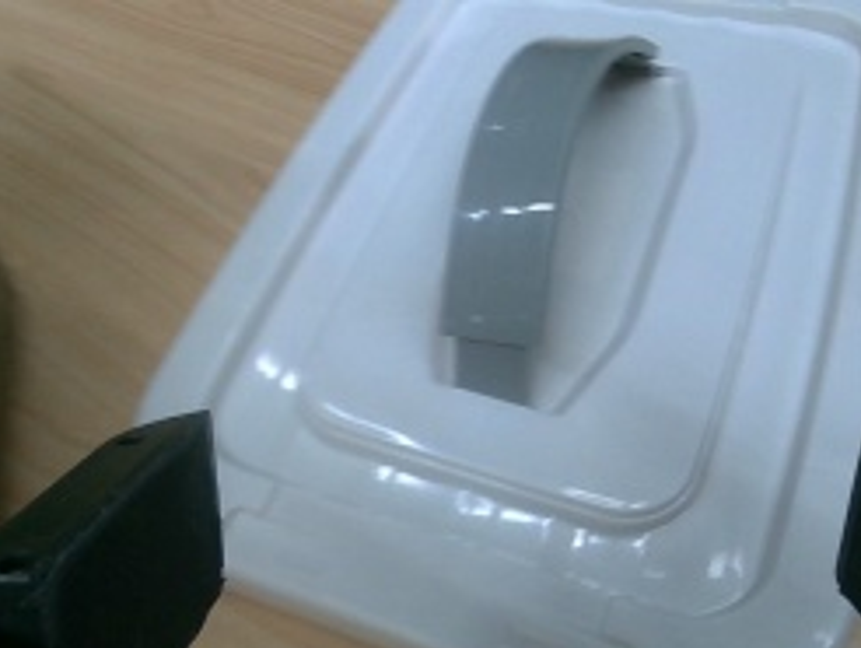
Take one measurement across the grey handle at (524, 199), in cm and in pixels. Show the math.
Physical size ≈ 8.7 cm
Edge pixels: (458, 386), (579, 46)
Size in the image = √((579 − 458)² + (386 − 46)²) = 361 px
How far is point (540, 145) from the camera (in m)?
0.168
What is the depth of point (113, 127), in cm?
25.7
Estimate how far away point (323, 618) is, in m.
0.166
